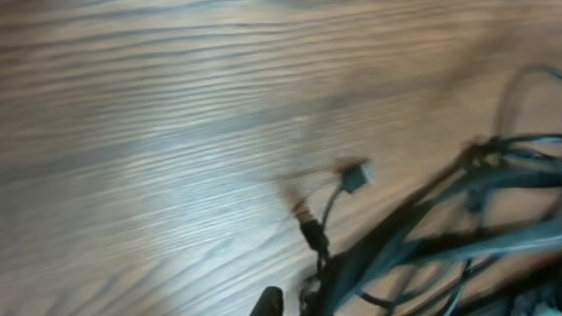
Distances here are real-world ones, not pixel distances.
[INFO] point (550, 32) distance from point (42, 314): 428 millimetres
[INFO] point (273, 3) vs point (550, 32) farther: Point (550, 32)
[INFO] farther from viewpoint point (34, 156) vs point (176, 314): Point (176, 314)
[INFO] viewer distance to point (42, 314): 255 millimetres
